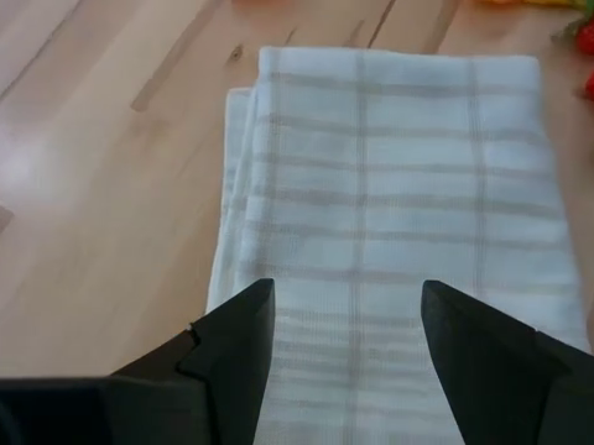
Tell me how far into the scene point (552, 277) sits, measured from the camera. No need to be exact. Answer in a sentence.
From the viewpoint of this photo, point (552, 277) is 0.19 meters away.
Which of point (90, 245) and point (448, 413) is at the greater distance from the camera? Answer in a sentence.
Looking at point (90, 245) and point (448, 413), the one further back is point (90, 245).
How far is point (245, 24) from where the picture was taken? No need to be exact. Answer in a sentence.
Looking through the camera, point (245, 24) is about 0.29 meters away.
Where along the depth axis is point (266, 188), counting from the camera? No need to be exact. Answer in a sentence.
Point (266, 188) is at a depth of 0.21 meters.
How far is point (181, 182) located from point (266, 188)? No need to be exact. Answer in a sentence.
The vector from point (181, 182) to point (266, 188) has a length of 0.07 meters.
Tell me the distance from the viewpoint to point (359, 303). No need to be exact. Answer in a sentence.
Measured from the camera, point (359, 303) is 0.20 meters away.
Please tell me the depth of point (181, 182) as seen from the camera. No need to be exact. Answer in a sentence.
In this image, the depth of point (181, 182) is roughly 0.25 meters.
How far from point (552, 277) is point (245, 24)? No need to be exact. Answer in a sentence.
Point (552, 277) lies at a distance from point (245, 24) of about 0.26 meters.
